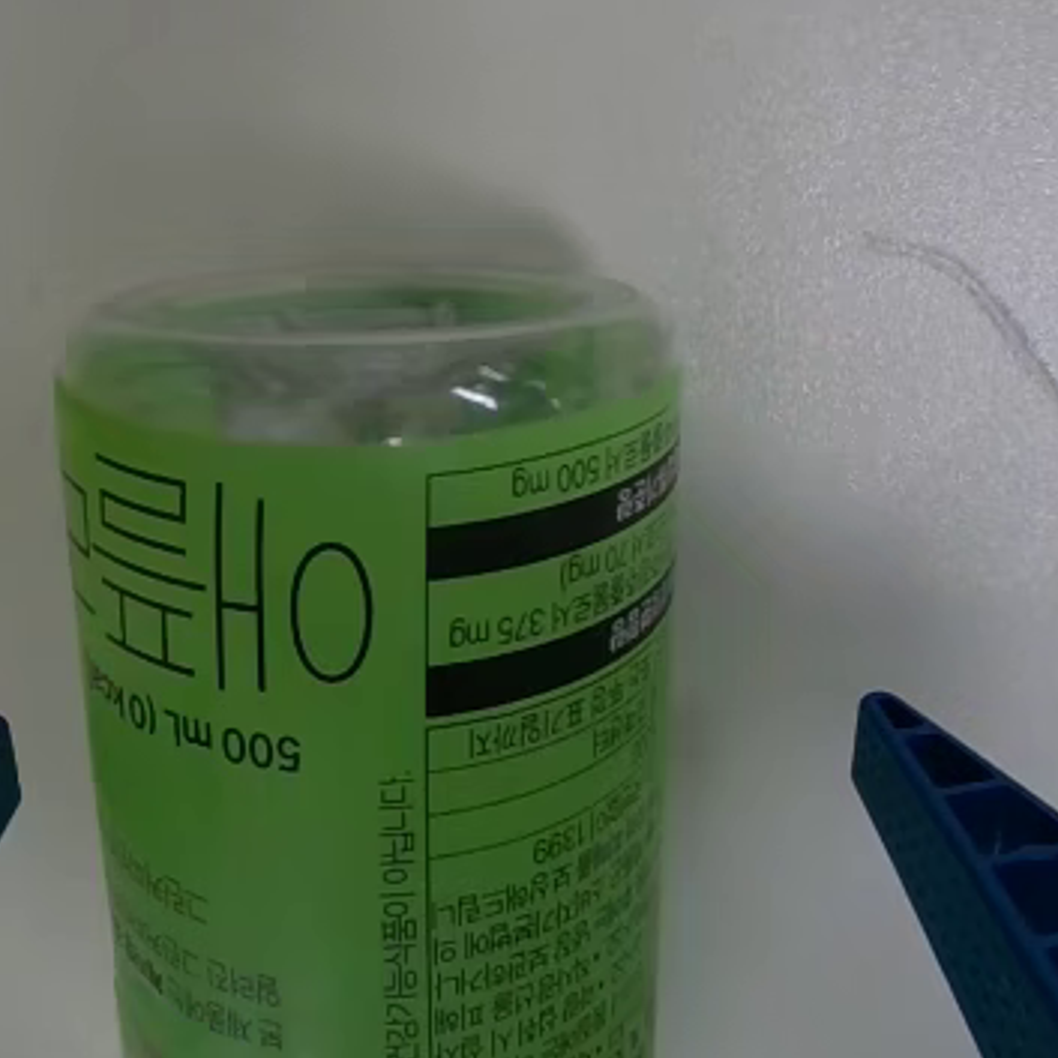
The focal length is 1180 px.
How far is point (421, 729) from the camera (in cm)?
10.0
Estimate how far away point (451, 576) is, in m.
0.098
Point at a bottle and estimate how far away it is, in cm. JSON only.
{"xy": [373, 786], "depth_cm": 10.1}
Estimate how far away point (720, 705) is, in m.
0.158
